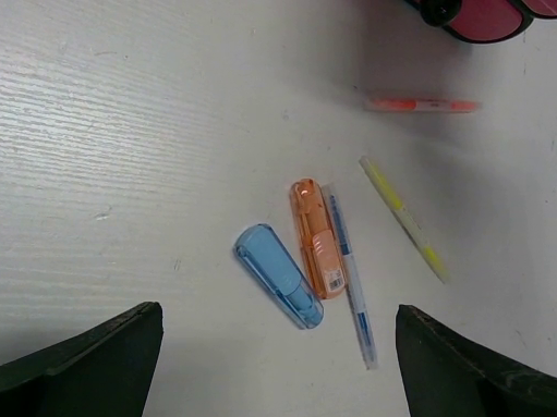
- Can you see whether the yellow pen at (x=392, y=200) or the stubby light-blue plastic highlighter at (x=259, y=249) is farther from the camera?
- Of the yellow pen at (x=392, y=200) and the stubby light-blue plastic highlighter at (x=259, y=249), the more remote from the camera is the yellow pen.
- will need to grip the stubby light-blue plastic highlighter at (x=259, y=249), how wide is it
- The stubby light-blue plastic highlighter at (x=259, y=249) is roughly 26 mm across.
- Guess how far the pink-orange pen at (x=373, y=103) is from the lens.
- The camera is separated from the pink-orange pen at (x=373, y=103) by 327 mm.
